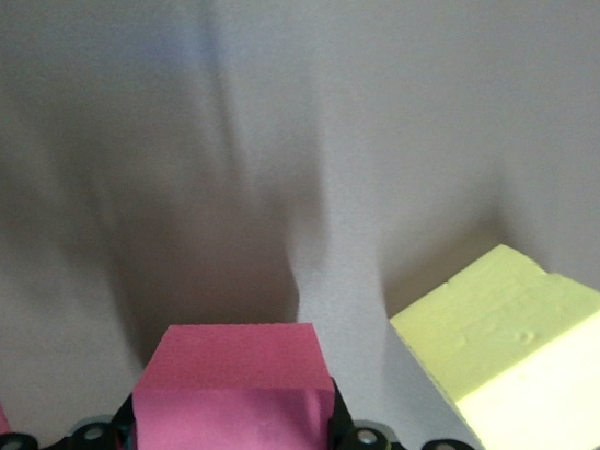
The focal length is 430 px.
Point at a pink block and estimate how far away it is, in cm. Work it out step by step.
Pixel: (234, 400)
Opposite edges: (135, 415), (330, 415)
Size in pixels = 330 - 135 = 195 px
Actual size: about 5.7 cm
Depth = focal length * actual size / size in pixels = 430 * 5.7 / 195 = 12.6 cm
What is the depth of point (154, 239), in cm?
17.1
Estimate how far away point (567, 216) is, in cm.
19.1
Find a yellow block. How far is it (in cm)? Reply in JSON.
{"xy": [511, 339], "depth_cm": 15.0}
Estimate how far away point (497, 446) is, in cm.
15.2
